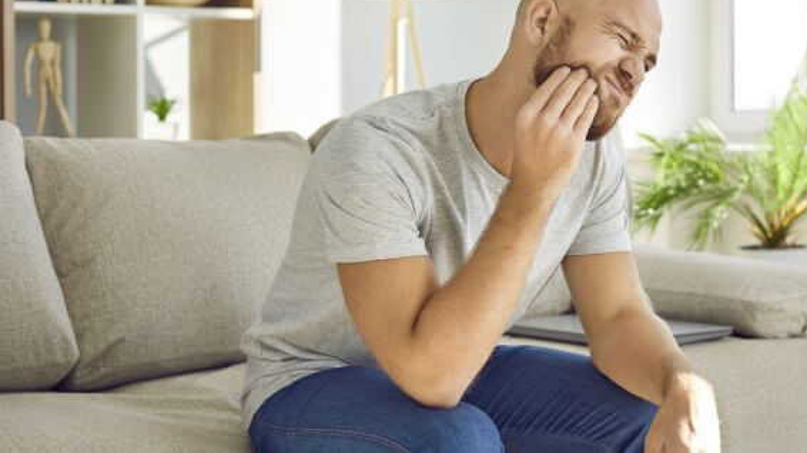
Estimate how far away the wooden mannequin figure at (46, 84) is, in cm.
355.5
